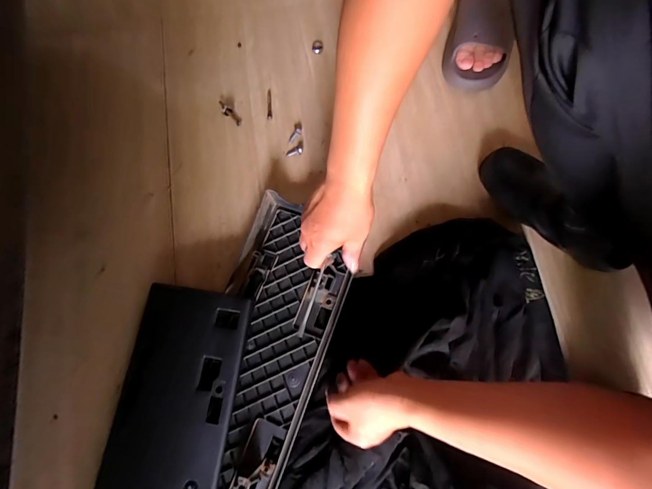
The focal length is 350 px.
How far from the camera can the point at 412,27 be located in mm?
281

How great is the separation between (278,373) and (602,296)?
0.535 m

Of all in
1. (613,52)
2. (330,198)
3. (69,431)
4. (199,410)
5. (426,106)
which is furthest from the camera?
(426,106)

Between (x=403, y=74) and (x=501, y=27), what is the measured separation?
1.339ft

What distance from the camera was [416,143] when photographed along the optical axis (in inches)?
23.31

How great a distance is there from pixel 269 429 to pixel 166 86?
573 mm

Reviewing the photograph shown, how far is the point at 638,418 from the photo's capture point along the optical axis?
277mm

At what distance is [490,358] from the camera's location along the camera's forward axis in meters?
0.485

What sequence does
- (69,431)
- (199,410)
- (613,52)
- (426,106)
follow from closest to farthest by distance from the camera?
(613,52) < (199,410) < (69,431) < (426,106)

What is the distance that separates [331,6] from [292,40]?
0.384 feet

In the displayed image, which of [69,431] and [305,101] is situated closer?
[69,431]

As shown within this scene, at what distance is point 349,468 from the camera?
1.408 feet

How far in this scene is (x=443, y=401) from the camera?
0.355 m

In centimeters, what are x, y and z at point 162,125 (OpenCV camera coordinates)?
(-27.5, -19.9, 59.7)

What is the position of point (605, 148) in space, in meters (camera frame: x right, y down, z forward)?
(0.228, -0.079, 0.290)

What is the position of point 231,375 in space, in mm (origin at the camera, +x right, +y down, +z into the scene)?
(-117, 161, 437)

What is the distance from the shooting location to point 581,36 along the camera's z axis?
230 millimetres

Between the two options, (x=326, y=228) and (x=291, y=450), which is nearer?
(x=326, y=228)

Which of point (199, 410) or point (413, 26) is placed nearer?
point (413, 26)

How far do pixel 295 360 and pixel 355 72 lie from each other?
0.356 m

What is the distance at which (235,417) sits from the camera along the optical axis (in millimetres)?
468

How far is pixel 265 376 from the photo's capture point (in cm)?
47.6

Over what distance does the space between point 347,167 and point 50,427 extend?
51.8 centimetres
